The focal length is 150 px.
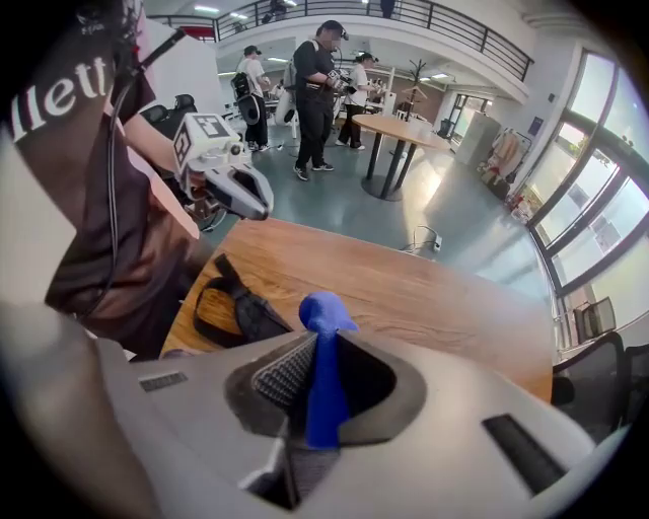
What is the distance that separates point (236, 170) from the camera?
199 millimetres

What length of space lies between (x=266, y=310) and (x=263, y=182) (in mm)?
197

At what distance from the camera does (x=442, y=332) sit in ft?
0.711

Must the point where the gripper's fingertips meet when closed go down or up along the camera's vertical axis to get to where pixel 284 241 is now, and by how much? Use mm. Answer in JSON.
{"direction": "up", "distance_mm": 80}

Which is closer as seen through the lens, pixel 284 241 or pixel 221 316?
pixel 221 316

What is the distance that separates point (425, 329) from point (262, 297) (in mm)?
282

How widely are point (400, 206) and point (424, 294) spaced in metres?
1.644

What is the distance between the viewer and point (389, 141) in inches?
113.55

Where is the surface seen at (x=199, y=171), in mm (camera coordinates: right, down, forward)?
(-175, -116, 162)

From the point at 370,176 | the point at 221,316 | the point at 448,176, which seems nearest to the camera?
the point at 221,316

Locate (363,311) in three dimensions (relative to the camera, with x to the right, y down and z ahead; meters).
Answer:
(0.063, 0.095, 0.240)

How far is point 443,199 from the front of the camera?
1.807m

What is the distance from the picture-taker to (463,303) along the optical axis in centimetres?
24.4

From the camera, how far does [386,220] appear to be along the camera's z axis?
148.6 cm

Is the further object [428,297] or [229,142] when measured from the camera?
[428,297]

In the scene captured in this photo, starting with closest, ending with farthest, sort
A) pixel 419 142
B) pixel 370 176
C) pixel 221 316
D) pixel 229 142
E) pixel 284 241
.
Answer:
pixel 229 142 → pixel 221 316 → pixel 284 241 → pixel 419 142 → pixel 370 176

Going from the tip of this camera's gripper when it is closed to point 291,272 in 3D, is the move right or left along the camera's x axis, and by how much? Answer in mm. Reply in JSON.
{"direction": "left", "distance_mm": 55}

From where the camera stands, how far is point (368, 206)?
158.7 cm

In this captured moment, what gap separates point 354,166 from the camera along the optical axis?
80.95 inches

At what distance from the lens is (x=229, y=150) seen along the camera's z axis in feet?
0.620

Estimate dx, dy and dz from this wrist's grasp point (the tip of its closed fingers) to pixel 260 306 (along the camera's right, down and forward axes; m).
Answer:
(-0.095, 0.028, 0.115)

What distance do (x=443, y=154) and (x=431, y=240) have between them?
11.804 feet

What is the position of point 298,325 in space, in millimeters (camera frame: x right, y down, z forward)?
(-41, 111, 223)

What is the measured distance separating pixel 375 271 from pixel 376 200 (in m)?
1.595

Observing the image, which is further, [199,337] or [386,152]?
[386,152]

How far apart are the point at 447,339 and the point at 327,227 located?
128.8 cm

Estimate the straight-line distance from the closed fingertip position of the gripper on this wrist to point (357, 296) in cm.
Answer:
16.2
